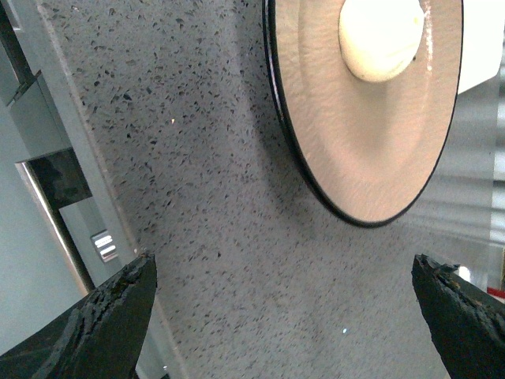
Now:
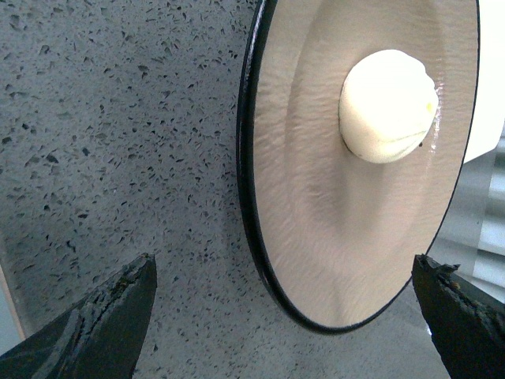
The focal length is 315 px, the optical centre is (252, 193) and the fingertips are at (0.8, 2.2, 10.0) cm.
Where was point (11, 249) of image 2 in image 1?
[110, 168]
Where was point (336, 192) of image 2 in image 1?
[347, 113]
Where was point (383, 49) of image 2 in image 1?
out of view
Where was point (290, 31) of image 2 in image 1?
out of view
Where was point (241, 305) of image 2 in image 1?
[281, 221]
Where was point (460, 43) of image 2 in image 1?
out of view
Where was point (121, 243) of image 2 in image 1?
[182, 165]
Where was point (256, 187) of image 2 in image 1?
[284, 91]
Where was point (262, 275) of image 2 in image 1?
[296, 170]
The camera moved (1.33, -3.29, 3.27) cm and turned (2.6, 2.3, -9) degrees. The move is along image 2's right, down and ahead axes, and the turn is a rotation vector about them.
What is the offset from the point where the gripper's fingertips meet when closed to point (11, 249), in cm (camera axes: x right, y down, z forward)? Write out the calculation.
In image 1: (110, 168)
Lens distortion: small
Corrected for the turn = (110, 168) rotated by (-2.6, -2.3, 9) degrees = (100, 159)
Disparity in y = 159 − 249 = -90 px
Pixels from centre = 159 − 193 = -34 px
Depth = (focal length × move down − pixels from centre × move ahead) / disparity = (315 × (-3.29) − (-34) × 3.27) / (-90) = (-1036.35 − (-111.18)) / (-90) = -925.17 / (-90) = 10.3 cm
Right of the camera = (x − centre x) × depth / focal length = (11 − 252) × 10.3 / 315 = -7.9 cm
Down from the camera = (y − centre y) × depth / focal length = (249 − 193) × 10.3 / 315 = 1.8 cm
From the fingertips = (right, down, depth) − fingertips = (-7.9, 1.8, 10.3) − (0.8, 2.2, 10.0) = (-8.7, -0.4, 0.3) cm
Is that point where the fingertips would close? no
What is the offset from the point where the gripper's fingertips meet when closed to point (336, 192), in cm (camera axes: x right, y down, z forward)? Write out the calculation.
In image 1: (347, 113)
Lens distortion: small
Corrected for the turn = (347, 113) rotated by (-2.6, -2.3, 9) degrees = (343, 143)
Disparity in y = 143 − 192 = -49 px
Pixels from centre = 143 − 193 = -50 px
Depth = (focal length × move down − pixels from centre × move ahead) / disparity = (315 × (-3.29) − (-50) × 3.27) / (-49) = (-1036.35 − (-163.5)) / (-49) = -872.85 / (-49) = 17.8 cm
Right of the camera = (x − centre x) × depth / focal length = (336 − 252) × 17.8 / 315 = 4.7 cm
Down from the camera = (y − centre y) × depth / focal length = (192 − 193) × 17.8 / 315 = -0.1 cm
From the fingertips = (right, down, depth) − fingertips = (4.7, -0.1, 17.8) − (0.8, 2.2, 10.0) = (3.9, -2.3, 7.8) cm
Is that point where the fingertips would close? no
